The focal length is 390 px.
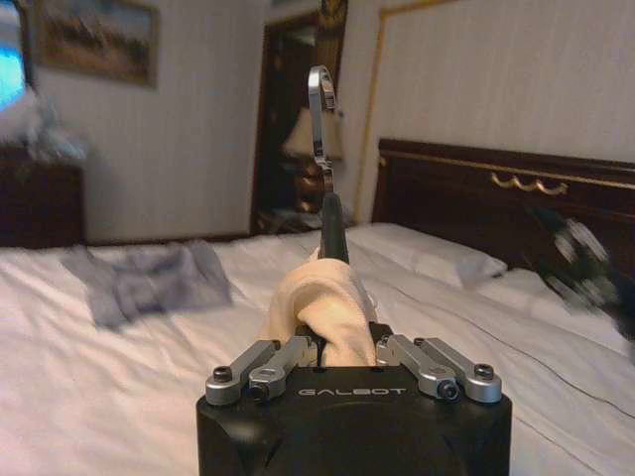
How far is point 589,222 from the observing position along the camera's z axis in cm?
164.4

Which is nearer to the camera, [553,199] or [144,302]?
[144,302]

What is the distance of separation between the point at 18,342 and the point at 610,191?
2075 millimetres

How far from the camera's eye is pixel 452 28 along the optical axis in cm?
215.7

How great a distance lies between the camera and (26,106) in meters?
2.464

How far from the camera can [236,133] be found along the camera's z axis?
3802mm

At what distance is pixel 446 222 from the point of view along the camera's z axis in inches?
87.66

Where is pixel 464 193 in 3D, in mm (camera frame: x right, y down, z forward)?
(799, -267, 2119)

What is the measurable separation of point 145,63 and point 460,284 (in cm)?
298.1

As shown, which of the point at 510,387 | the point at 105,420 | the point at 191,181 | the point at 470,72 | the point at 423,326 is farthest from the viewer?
the point at 191,181

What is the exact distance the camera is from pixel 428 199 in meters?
2.307

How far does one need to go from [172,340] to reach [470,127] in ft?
6.112

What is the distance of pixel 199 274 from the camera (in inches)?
51.10

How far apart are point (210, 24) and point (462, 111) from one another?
2.437m

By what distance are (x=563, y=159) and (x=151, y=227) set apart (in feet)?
10.453

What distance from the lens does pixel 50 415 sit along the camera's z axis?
2.258ft

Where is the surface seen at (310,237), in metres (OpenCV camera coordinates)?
(-0.041, -0.028, 2.021)

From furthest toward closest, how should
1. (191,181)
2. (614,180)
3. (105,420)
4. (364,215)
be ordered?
(191,181), (364,215), (614,180), (105,420)

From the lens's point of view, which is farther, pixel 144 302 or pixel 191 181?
pixel 191 181

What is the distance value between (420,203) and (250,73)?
2.317 m

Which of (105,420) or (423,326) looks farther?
(423,326)

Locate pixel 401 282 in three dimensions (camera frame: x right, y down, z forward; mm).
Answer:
(310, 146, 1454)

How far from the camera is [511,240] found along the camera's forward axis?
6.387 feet
